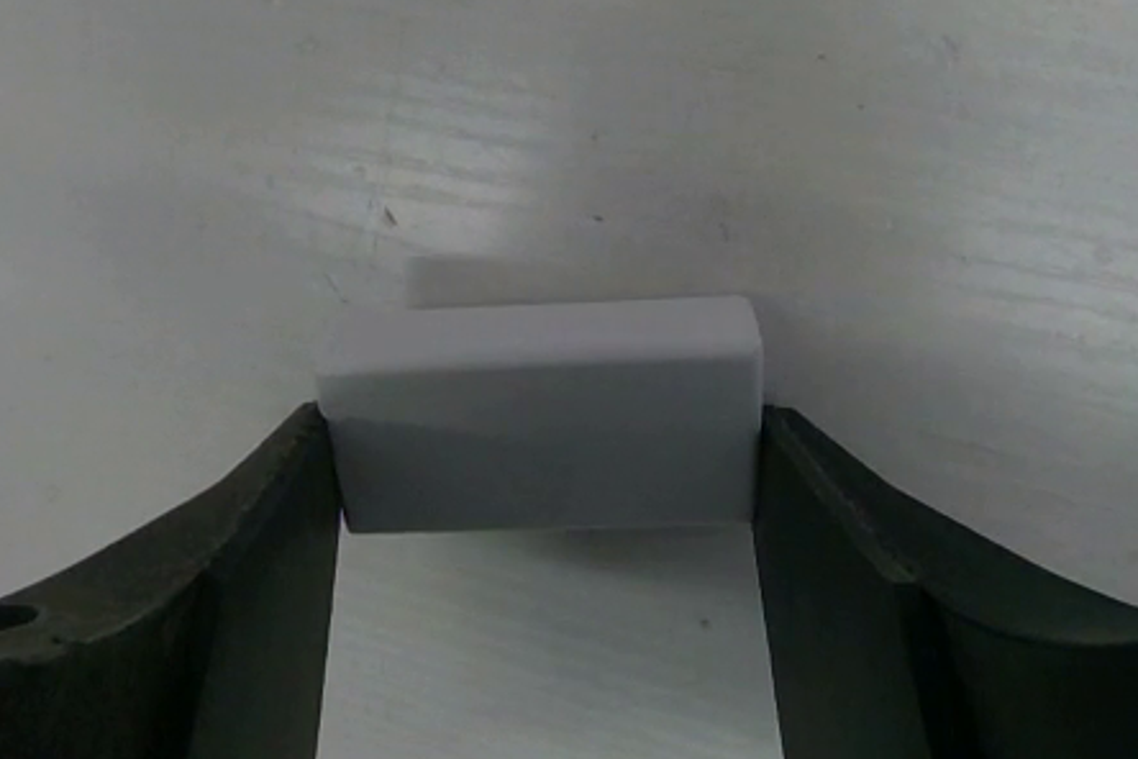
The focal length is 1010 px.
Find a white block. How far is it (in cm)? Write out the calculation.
Pixel: (567, 416)
Edge pixels: (331, 427), (758, 408)
Span in the image = √((758 − 331)² + (427 − 408)²) = 427 px
Physical span ≈ 5.9 cm
Distance from the camera = focal length × physical span ÷ span in the image = 1010 × 5.9 ÷ 427 = 14.0 cm
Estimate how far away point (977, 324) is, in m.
0.137
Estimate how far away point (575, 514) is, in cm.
14.3
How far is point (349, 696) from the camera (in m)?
0.184
